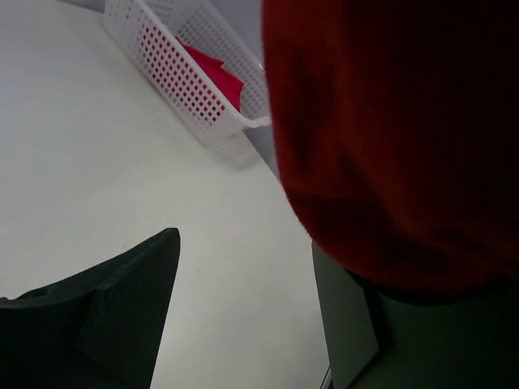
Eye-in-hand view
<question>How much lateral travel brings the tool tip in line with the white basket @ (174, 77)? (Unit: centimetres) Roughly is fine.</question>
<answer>Left 13 centimetres</answer>
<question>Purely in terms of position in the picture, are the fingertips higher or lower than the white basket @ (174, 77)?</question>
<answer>Lower</answer>
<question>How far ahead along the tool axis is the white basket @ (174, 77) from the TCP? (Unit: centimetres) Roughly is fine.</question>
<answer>38 centimetres</answer>
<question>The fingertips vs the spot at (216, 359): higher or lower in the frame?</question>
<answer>Higher</answer>
